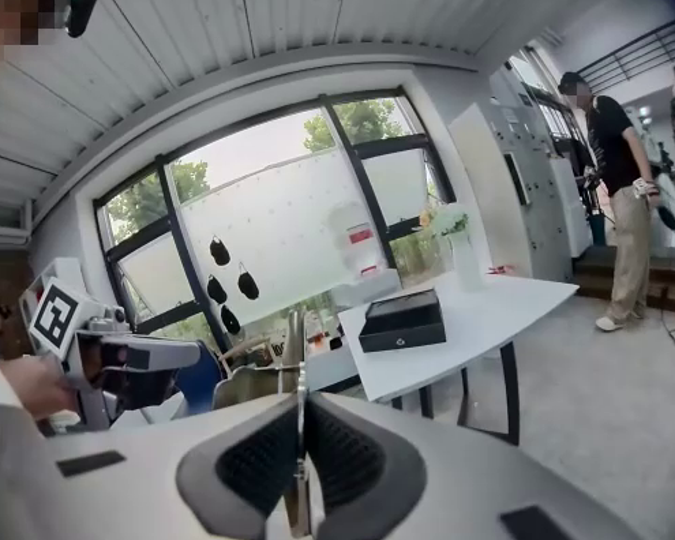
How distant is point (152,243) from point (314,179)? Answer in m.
1.70 m or so.
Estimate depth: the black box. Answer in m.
Estimated at 0.65 m.
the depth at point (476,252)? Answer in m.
Estimated at 1.98 m.
